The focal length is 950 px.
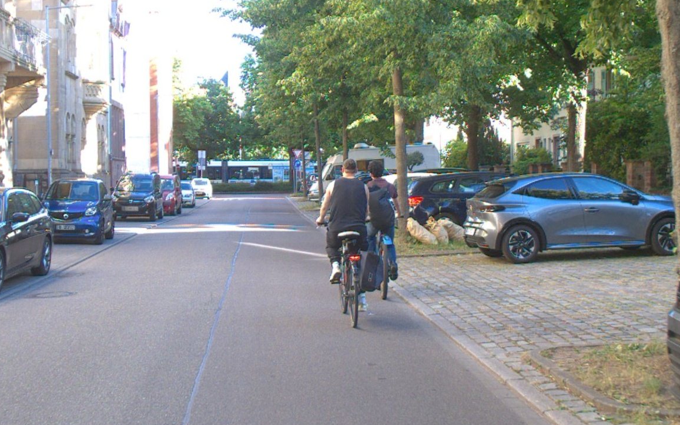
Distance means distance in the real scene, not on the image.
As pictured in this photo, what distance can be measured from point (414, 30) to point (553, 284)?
235 inches

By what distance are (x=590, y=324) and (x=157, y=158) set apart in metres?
62.2

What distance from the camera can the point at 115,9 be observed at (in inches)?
1860

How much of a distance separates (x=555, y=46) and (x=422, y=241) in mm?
15049

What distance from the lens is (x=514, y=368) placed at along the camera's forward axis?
800cm

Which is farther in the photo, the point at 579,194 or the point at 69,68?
the point at 69,68

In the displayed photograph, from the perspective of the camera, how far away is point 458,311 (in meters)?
11.3

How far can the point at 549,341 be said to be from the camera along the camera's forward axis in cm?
923

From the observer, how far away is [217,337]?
965 cm

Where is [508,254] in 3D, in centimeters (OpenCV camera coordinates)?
(282, 66, 1619)

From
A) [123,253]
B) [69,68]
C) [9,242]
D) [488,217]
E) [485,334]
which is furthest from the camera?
[69,68]

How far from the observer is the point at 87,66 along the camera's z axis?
3887cm

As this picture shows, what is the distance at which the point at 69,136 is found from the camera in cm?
3602

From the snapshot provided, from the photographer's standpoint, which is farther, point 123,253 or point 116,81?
point 116,81

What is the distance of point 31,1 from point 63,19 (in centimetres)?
135

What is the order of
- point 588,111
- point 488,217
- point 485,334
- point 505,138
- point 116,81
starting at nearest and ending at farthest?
point 485,334 → point 488,217 → point 588,111 → point 116,81 → point 505,138

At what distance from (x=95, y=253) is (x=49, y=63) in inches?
499

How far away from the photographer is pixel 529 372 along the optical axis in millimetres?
7809

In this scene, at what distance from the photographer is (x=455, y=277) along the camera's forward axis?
1489cm

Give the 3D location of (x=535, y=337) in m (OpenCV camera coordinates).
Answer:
(1.89, 1.15, 9.44)

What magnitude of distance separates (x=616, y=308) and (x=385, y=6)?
7.27 metres

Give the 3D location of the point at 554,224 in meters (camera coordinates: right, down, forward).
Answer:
(3.61, 0.19, 16.29)

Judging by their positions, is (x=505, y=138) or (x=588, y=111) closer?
(x=588, y=111)
